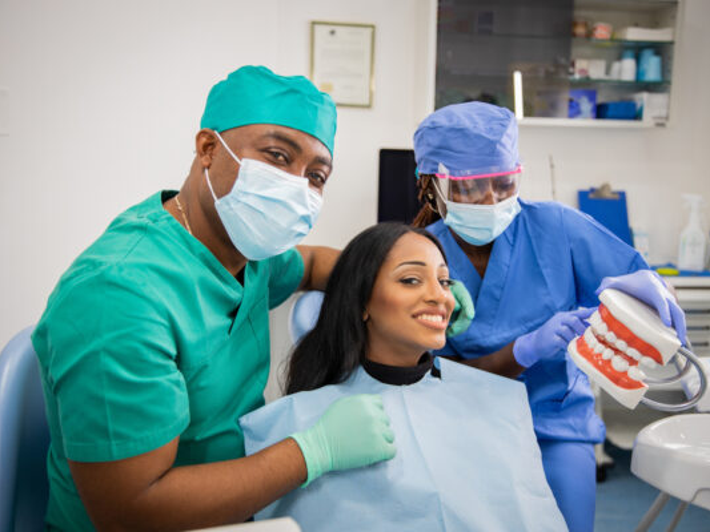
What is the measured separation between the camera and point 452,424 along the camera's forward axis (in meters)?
1.22

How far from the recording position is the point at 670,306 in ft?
3.71

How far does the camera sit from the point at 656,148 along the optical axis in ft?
11.1

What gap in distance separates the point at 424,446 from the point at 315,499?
0.82 ft

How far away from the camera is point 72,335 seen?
859 millimetres

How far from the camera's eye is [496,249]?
5.04 ft

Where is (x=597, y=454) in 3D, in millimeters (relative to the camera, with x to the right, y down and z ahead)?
(1187, 923, 2760)

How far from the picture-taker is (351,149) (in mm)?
3165

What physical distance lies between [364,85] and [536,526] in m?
2.53

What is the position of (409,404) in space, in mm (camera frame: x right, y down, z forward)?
(120, 304, 1241)

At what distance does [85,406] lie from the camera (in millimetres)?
852

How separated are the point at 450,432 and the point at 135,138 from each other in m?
2.16

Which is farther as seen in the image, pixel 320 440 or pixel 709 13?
pixel 709 13

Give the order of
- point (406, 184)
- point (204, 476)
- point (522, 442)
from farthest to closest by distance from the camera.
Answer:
point (406, 184)
point (522, 442)
point (204, 476)

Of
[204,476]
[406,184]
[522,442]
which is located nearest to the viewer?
[204,476]

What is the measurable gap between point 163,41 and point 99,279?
2.13m

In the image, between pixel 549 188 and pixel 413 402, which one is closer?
pixel 413 402

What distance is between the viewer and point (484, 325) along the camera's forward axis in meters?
1.50

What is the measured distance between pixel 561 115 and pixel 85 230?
2541 mm

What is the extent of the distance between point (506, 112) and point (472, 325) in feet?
1.88

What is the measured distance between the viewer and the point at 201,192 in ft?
3.80

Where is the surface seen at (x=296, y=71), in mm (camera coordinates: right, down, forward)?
(-318, -1063, 3103)
